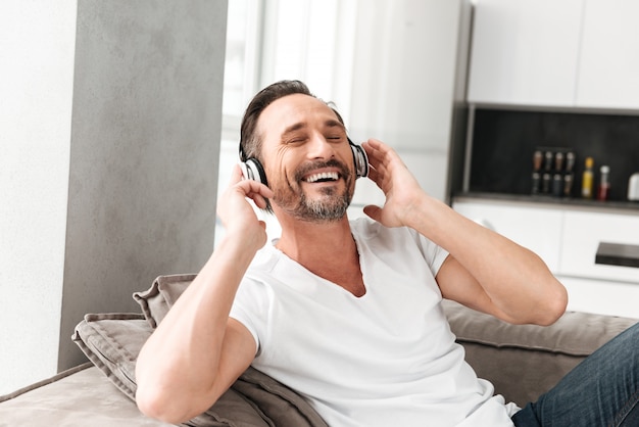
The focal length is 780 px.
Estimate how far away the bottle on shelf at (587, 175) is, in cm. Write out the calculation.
Edges: (589, 156), (586, 198)
True size ≈ 24.3 cm
Apparent size = √((589 - 586)² + (198 - 156)²) = 42 px
Depth = focal length × true size / apparent size = 780 × 24.3 / 42 = 451.3 cm
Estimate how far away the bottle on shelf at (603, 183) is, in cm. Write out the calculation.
Edges: (605, 165), (602, 201)
True size ≈ 20.8 cm
Apparent size = √((605 - 602)² + (201 - 165)²) = 36 px
Depth = focal length × true size / apparent size = 780 × 20.8 / 36 = 450.7 cm
